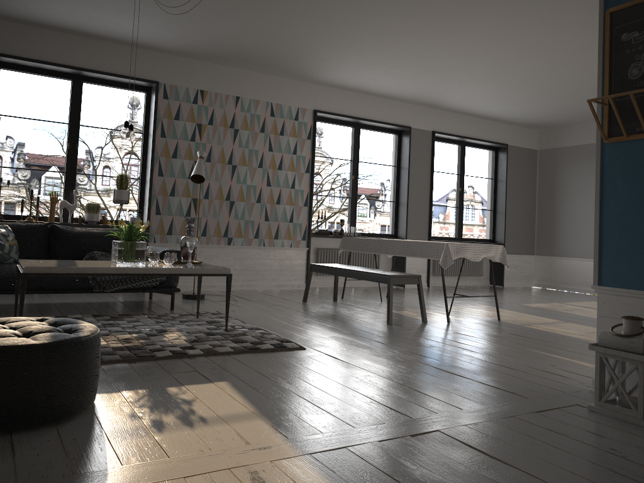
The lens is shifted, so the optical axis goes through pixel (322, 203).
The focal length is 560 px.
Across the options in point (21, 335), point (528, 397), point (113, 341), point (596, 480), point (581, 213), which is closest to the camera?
point (596, 480)

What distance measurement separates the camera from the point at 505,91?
808 cm

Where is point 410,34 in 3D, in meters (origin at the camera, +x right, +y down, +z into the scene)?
(0.96, -1.82, 5.98)

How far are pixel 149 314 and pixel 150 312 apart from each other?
0.82 ft

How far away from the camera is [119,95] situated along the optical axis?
1436 inches

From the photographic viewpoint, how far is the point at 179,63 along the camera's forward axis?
7.17 metres

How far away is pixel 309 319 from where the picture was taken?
528cm

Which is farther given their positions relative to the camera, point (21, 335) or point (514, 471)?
point (21, 335)

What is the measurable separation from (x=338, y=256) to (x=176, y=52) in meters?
3.76

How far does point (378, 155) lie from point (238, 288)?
4053 cm

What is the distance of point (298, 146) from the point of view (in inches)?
317

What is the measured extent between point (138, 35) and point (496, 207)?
22.8ft

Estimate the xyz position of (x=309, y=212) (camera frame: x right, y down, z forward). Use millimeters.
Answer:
(-187, 137, 8091)

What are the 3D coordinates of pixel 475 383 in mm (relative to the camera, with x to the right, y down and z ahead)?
(876, 1032, 3181)

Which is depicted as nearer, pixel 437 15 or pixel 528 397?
pixel 528 397

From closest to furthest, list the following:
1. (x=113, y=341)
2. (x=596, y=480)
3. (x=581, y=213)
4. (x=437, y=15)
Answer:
(x=596, y=480)
(x=113, y=341)
(x=437, y=15)
(x=581, y=213)

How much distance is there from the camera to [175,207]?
23.3ft

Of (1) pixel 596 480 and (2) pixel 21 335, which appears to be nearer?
(1) pixel 596 480

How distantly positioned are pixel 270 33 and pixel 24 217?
352 centimetres

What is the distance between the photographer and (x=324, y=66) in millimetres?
7278

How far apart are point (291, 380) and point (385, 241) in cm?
337

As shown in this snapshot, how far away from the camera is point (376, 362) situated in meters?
3.60

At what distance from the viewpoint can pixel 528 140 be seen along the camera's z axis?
1060cm
